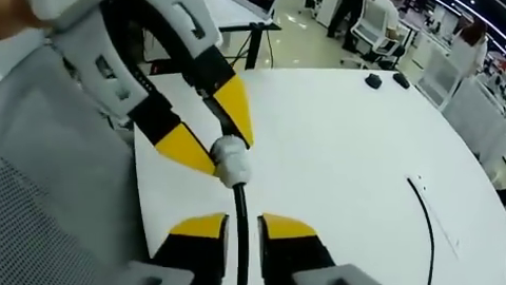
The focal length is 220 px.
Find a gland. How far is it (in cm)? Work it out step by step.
Pixel: (231, 160)
Edges: (215, 165), (248, 157)
Apparent size = √((248 - 215)² + (165 - 157)²) = 34 px
Real size ≈ 2.0 cm
Distance from the camera = focal length · real size / apparent size = 220 · 2.0 / 34 = 12.9 cm
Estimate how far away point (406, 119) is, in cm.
60.7
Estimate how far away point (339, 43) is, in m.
3.205
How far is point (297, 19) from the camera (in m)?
3.665
